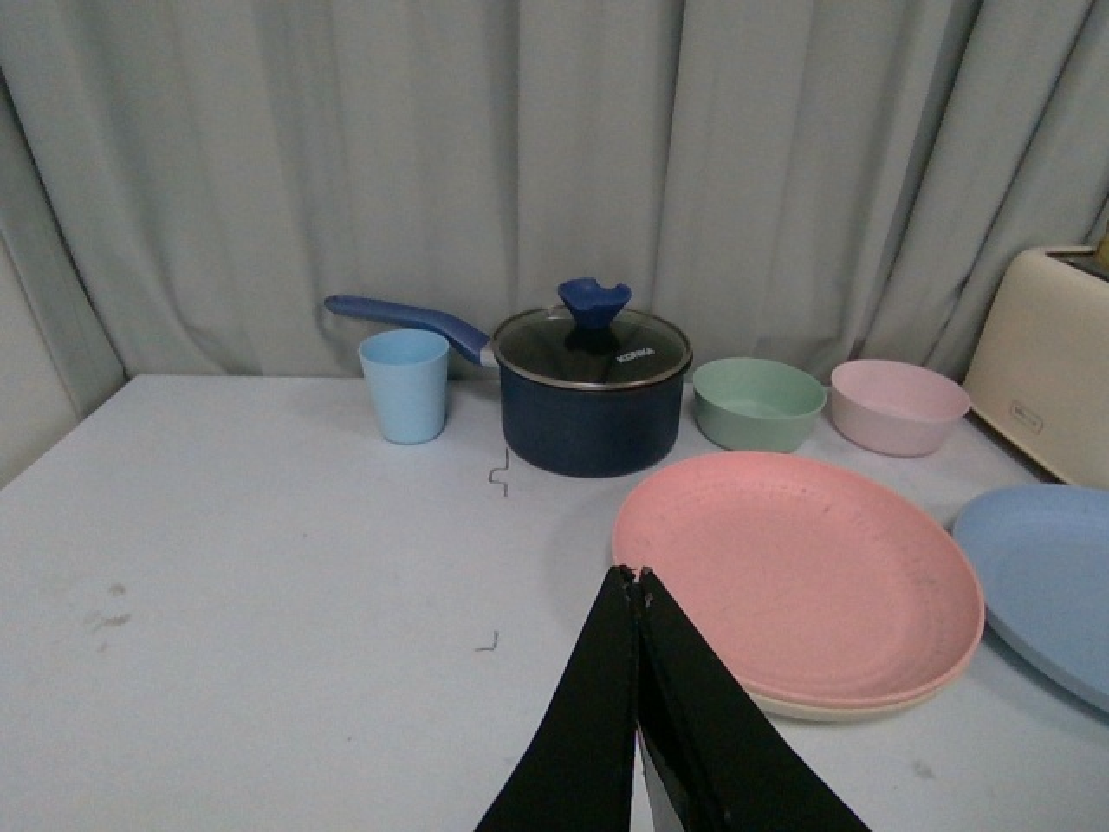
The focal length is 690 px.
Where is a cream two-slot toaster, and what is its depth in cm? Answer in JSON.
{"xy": [1037, 377], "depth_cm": 59.0}
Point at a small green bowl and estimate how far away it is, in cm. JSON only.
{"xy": [768, 394], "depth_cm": 66.6}
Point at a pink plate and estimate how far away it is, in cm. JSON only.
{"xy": [834, 597], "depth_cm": 44.5}
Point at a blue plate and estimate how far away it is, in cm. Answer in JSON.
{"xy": [1033, 541], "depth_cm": 51.1}
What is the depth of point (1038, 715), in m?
0.384
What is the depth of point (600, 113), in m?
0.557
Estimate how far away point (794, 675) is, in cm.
39.4
